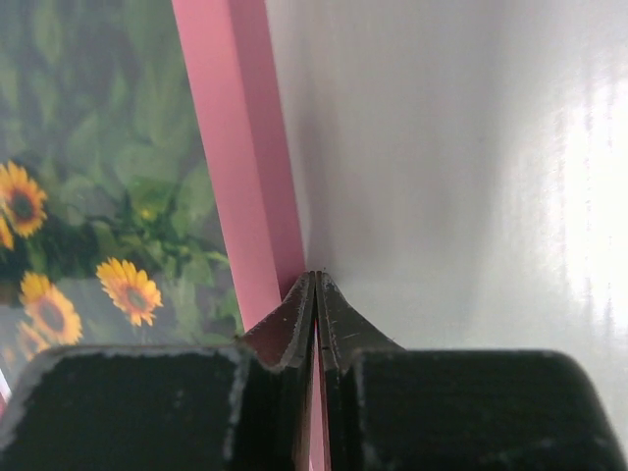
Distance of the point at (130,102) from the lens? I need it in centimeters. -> Around 15.5 centimeters.
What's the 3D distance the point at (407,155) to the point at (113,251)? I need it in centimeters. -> Around 15.9 centimeters.
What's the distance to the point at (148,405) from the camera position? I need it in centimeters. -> Around 3.1 centimeters.
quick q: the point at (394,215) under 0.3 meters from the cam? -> Yes.
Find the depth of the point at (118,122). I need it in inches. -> Around 6.4 inches.
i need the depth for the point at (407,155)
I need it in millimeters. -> Around 115 millimeters.
